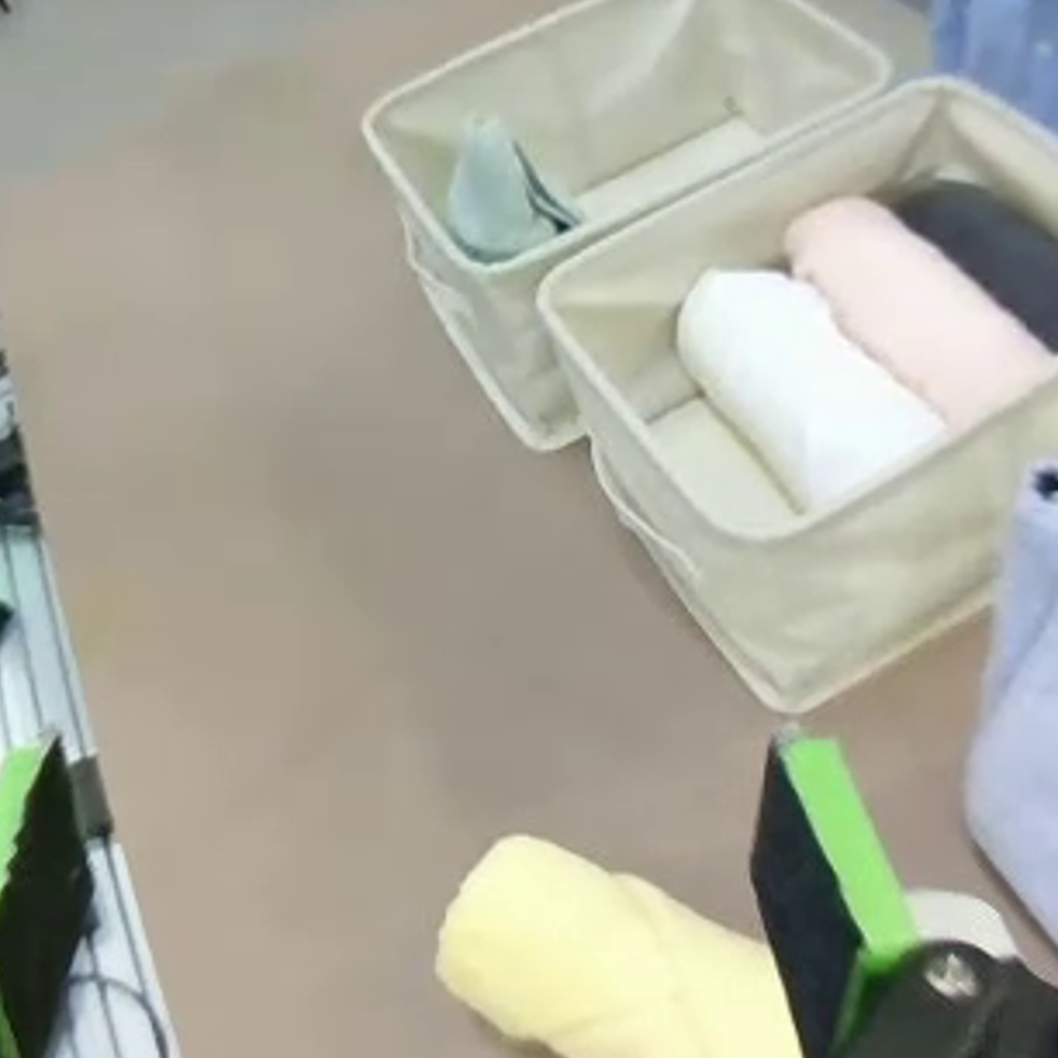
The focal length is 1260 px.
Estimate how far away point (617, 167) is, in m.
0.88
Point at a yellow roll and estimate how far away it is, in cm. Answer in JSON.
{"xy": [586, 962], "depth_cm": 46.2}
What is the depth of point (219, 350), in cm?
91.1
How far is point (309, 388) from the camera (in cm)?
85.3
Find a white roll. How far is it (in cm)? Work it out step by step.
Position in the image: (793, 385)
Edge pixels: (743, 435), (841, 337)
Size in the image = sqrt((841 - 743)**2 + (435 - 337)**2) = 139 px
Real size ~ 7.3 cm
Distance = focal length * real size / size in the image = 1260 * 7.3 / 139 = 66.2 cm
